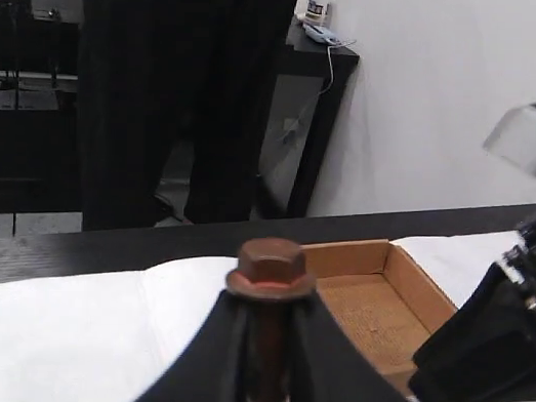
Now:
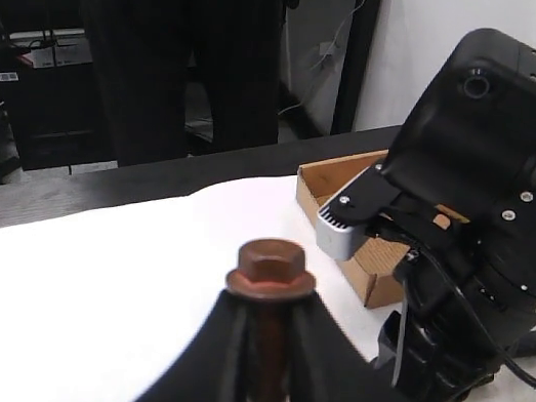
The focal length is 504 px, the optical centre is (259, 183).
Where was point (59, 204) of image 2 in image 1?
[4, 268]
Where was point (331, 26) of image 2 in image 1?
[297, 104]
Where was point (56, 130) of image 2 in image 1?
[5, 175]
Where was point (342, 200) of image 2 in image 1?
hidden
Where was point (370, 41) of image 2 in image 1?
[332, 123]
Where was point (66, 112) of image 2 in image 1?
[19, 157]
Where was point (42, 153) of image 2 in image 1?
out of view
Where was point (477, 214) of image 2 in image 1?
moved
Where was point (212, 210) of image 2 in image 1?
[169, 288]
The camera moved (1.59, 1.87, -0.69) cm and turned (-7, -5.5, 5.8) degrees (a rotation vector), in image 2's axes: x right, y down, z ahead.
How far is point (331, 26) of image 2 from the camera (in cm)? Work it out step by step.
In image 1: (297, 104)
Lens distortion: small
Corrected for the turn = (297, 104) rotated by (7, 5.5, -5.8) degrees = (336, 32)
Shift in y = 32 - 26 = 6 px, too small to triangulate
Estimated depth ≈ 160.7 cm
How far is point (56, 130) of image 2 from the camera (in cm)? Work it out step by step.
In image 1: (5, 175)
Lens distortion: small
Corrected for the turn = (5, 175) rotated by (7, 5.5, -5.8) degrees = (59, 137)
Shift in y = 137 - 130 = 7 px, too small to triangulate
Estimated depth ≈ 160.5 cm
